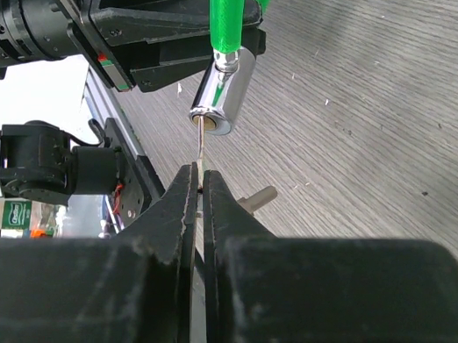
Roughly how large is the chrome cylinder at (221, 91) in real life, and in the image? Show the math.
Actual span ~ 3.8 cm
Edge pixels: (207, 133), (235, 52)
Span in the image = sqrt((235 - 207)**2 + (133 - 52)**2) = 86 px
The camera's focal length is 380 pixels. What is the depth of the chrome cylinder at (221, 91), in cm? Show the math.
Depth = focal length * actual span / span in the image = 380 * 3.8 / 86 = 16.8 cm
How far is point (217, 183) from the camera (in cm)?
12.3
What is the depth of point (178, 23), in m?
0.182
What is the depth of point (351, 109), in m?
0.204
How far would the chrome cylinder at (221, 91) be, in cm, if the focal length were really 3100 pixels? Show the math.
Depth = focal length * actual span / span in the image = 3100 * 3.8 / 86 = 137.0 cm
